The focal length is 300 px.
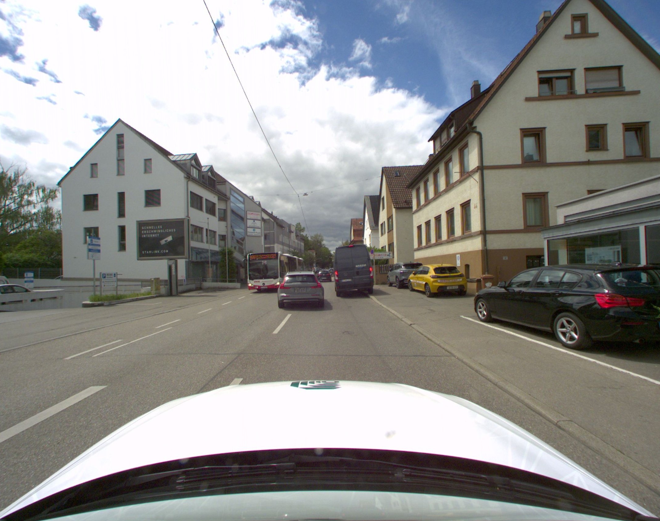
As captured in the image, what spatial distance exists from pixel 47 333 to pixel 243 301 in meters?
8.33

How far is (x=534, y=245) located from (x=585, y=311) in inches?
514

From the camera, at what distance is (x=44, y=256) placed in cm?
3823

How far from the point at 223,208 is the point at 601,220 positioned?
3571 cm

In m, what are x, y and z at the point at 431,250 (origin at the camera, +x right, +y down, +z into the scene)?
(6.58, -0.61, 20.09)

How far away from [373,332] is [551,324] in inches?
135

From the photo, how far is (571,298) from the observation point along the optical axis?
5.35 m

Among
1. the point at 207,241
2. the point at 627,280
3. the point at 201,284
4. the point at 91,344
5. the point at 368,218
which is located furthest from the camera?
the point at 368,218

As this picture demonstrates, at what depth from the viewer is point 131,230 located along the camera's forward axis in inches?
1072

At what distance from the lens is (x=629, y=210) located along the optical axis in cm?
646

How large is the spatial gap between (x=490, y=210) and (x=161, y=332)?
1379 centimetres

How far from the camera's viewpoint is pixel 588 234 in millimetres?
8787

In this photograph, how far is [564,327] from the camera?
5.50 metres

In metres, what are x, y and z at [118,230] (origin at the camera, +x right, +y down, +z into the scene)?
(-20.55, -2.81, 27.54)

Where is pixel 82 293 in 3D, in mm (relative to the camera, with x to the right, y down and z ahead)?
(-23977, 3185, 27105)

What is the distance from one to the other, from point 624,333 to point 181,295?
69.9ft

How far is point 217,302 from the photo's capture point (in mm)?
15360

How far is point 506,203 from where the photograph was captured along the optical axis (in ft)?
45.5

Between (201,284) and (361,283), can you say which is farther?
(201,284)

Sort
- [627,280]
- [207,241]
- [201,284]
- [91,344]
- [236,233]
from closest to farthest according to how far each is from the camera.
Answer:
[627,280] < [91,344] < [201,284] < [207,241] < [236,233]

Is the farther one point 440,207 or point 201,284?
point 201,284

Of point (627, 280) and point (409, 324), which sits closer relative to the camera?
point (627, 280)

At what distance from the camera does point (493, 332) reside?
6.67 metres
